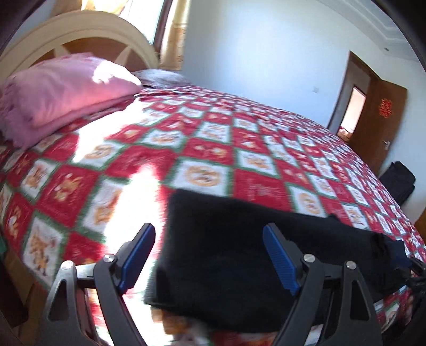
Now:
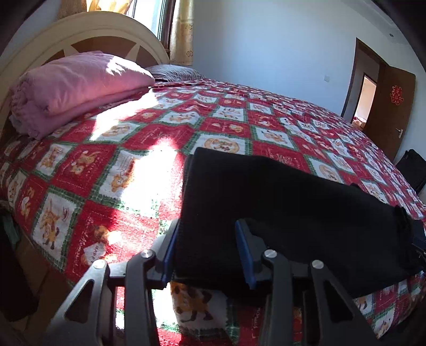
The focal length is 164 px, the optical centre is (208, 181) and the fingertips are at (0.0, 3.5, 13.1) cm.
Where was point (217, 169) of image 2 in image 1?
[194, 213]
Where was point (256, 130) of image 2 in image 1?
[239, 153]
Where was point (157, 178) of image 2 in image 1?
[139, 213]
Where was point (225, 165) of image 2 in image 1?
[202, 209]
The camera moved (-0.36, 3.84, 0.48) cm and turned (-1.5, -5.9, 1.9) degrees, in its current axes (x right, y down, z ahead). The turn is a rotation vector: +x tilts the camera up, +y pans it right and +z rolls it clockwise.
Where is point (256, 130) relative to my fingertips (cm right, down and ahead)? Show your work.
Same point in image 1: (239, 153)
Lens distortion: too large to triangulate
Estimated depth ≈ 31.7 cm
Right of the camera ≈ 10.0 cm
Down from the camera ≈ -10.7 cm
Offset = (right, down, depth) - fingertips = (10.0, -10.7, 31.7) - (0.0, 3.5, 13.1) = (10.0, -14.2, 18.6) cm
Between the fingers? no
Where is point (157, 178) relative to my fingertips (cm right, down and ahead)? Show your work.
Same point in image 1: (139, 213)
Lens distortion: too large to triangulate
Estimated depth ≈ 17.4 cm
Right of the camera = (x - centre x) * depth / focal length = (157 - 208) * 17.4 / 164 = -5.4 cm
Down from the camera = (y - centre y) * depth / focal length = (178 - 181) * 17.4 / 164 = -0.3 cm
Offset = (right, down, depth) - fingertips = (-5.4, -0.3, 17.4) - (0.0, 3.5, 13.1) = (-5.4, -3.8, 4.3) cm
Between the fingers? no
